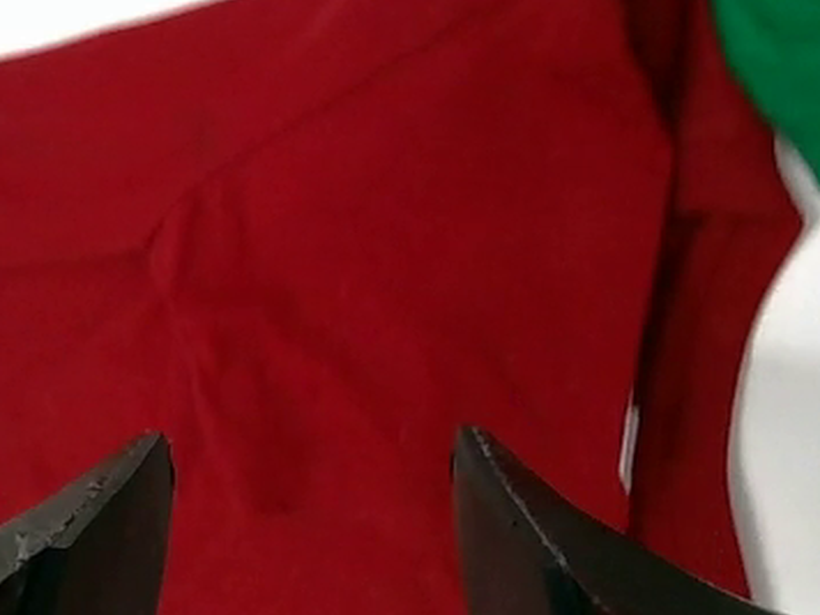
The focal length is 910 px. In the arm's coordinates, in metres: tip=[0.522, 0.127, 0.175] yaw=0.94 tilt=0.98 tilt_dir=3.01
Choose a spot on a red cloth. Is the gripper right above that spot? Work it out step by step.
Red cloth: pixel (371, 203)
Where the gripper would land: (607, 373)
Gap right in the picture: about -0.075 m
Gap up in the picture: about 0.052 m
Picture right, in the arm's axes = (cos(yaw), sin(yaw)) = (cos(0.94), sin(0.94)) = (0.590, 0.808)
Picture up, in the arm's axes = (-sin(yaw), cos(yaw)) = (-0.808, 0.590)
Move = gap right * picture right + gap up * picture up = -0.075 * (0.590, 0.808) + 0.052 * (-0.808, 0.590) = (-0.086, -0.030) m
Target = tip + move = (0.522, 0.127) + (-0.086, -0.030) = (0.436, 0.097) m
Distance to move = sqrt((-0.086)^2 + (-0.030)^2) = 0.091 m
Lined up (within 0.02 m)? 0.091 >= 0.02, so no
